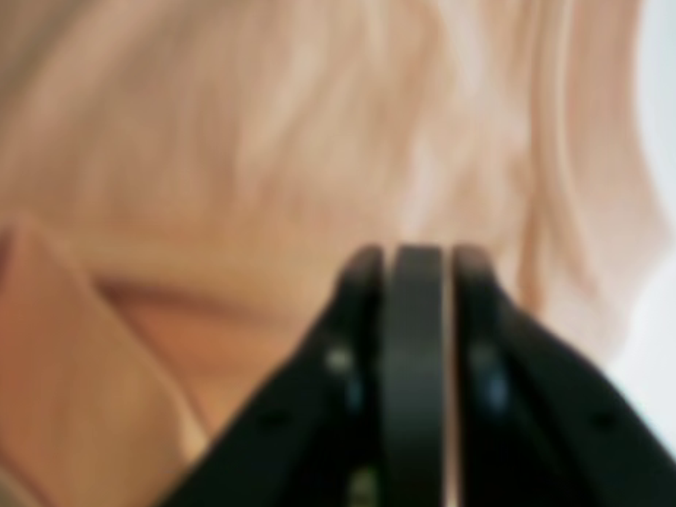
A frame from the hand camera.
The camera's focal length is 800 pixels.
<question>In terms of distance from the camera, does the spot at pixel (429, 338) exceed the spot at pixel (260, 103)? (Y/N)</question>
<answer>N</answer>
<question>Which of these two is further from the camera: the spot at pixel (127, 69), the spot at pixel (634, 124)?</question>
<answer>The spot at pixel (127, 69)</answer>
<question>Does the gap between the lens and the spot at pixel (117, 54) exceed 11 centimetres? (Y/N)</question>
<answer>Y</answer>
<question>Determine the distance from the spot at pixel (28, 366) to the spot at pixel (634, 124).</question>
<answer>Approximately 16.1 centimetres</answer>
<question>Under 30 centimetres from the camera, the spot at pixel (28, 366)? (Y/N)</question>
<answer>Y</answer>
<question>Let me know the depth of the spot at pixel (301, 406).</question>
<answer>Approximately 8.6 centimetres</answer>
<question>Any idea how far the spot at pixel (429, 338) is from the spot at pixel (301, 406)?</question>
<answer>Approximately 1.7 centimetres</answer>
